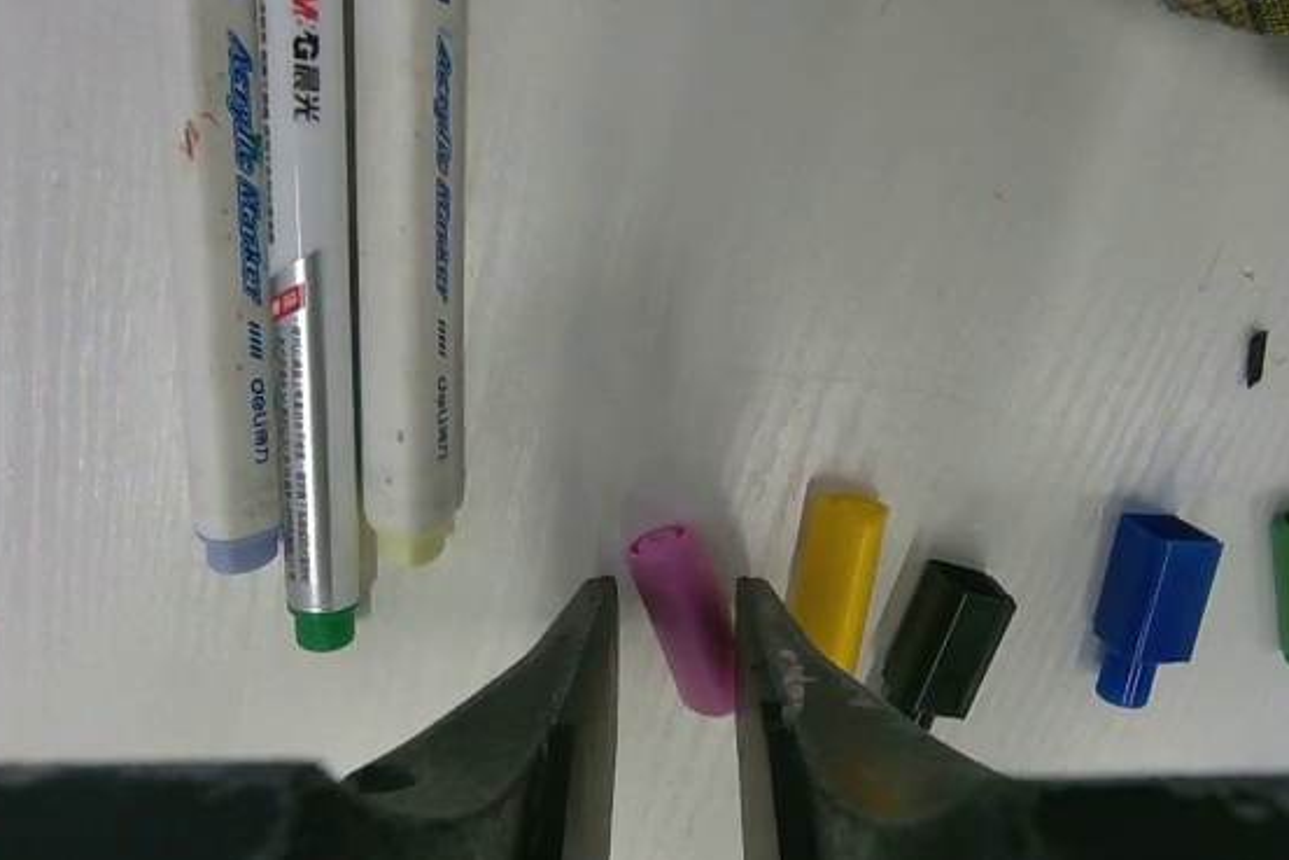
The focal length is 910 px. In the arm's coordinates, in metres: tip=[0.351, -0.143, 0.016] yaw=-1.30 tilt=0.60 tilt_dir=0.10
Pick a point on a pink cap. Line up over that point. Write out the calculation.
Pink cap: at (679, 586)
Where the gripper would land: (675, 597)
Offset right in the image ~ 0.000 m
Offset up in the image ~ 0.004 m
Image right, in the arm's axes = (cos(yaw), sin(yaw)) = (cos(-1.30), sin(-1.30)) = (0.267, -0.964)
Image up, in the arm's axes = (-sin(yaw), cos(yaw)) = (0.964, 0.267)
Move = offset right * image right + offset up * image up = 0.000 * (0.267, -0.964) + 0.004 * (0.964, 0.267) = (0.004, 0.001) m
New position = tip + move = (0.351, -0.143) + (0.004, 0.001) = (0.355, -0.142) m
Length of the move = sqrt(0.004**2 + 0.001**2) = 0.004 m
Lined up before the move (within 0.02 m)? 0.004 < 0.02, so yes
